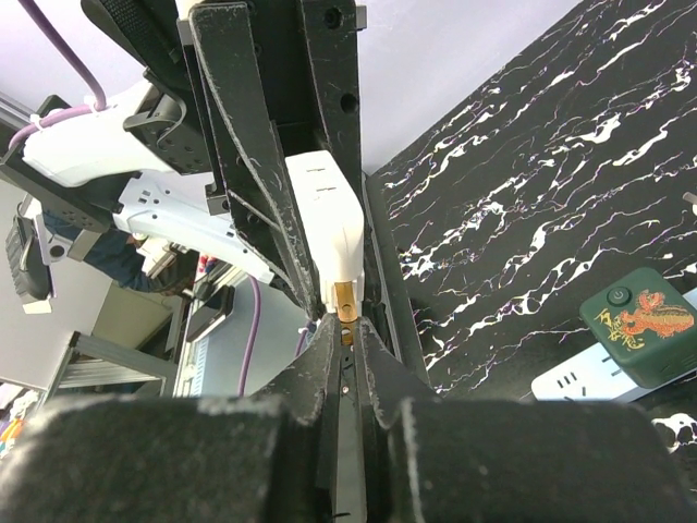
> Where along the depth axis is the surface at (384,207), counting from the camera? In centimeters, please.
Around 69.2 cm.
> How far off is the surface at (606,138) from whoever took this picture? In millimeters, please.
Maybe 459 mm.
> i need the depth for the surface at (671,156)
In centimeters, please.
The camera is 39.9 cm from the surface at (671,156).
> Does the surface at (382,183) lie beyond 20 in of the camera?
yes
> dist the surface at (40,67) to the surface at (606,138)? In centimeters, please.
roughly 82.2 cm
